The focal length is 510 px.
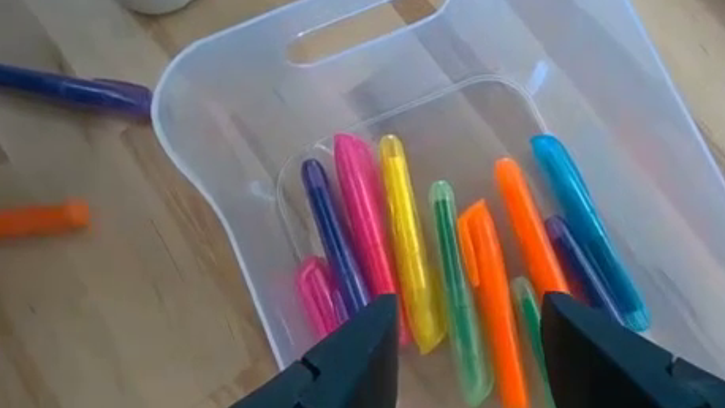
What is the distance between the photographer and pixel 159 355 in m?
0.22

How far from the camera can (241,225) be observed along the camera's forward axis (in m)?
0.23

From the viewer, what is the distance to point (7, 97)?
251mm

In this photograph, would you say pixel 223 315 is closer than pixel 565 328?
No

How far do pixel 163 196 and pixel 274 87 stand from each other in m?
0.07

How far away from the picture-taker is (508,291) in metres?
0.20

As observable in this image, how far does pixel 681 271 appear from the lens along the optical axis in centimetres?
19.6

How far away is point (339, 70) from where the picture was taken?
0.23 m

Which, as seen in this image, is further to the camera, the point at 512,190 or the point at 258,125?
the point at 258,125

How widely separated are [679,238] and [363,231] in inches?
5.18

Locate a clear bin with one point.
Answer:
(230,67)

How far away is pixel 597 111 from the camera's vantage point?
0.703 ft

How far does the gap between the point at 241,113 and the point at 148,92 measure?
0.138ft

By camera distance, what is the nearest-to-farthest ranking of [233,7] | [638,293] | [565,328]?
1. [565,328]
2. [638,293]
3. [233,7]

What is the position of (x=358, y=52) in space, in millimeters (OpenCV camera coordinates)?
(-1, -67, 234)

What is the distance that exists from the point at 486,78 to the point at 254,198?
114 millimetres

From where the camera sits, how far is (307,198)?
0.22 meters

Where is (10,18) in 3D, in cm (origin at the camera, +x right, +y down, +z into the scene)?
(-15.9, -8.4, 25.9)
